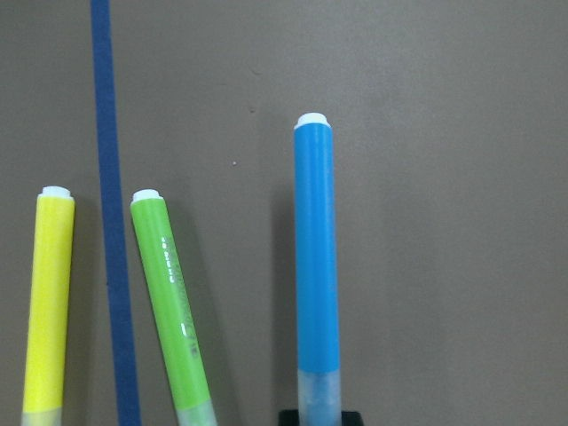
**Question:** Quick one: how much further out is pixel (104, 35) than the blue pen at pixel (317, 267) in inches? A rough figure will do. Leave out the unit.
**Answer:** 3

**Question:** Work out how far the green highlighter at pixel (170, 303) is from the camera's viewpoint. Measure in inches. A rough figure will do. Leave out the unit.
**Answer:** 7

**Question:** I'd like the distance from the camera to pixel (306, 343). Measure in inches. A rough figure will do. Leave out the unit.
**Answer:** 6

**Question:** Looking at this photo, what's the depth of pixel (19, 260) in inches? A rough figure will do. Leave out the unit.
**Answer:** 8

**Question:** I want the one farther from the camera, pixel (159, 84) or pixel (309, 382).
**Answer:** pixel (159, 84)

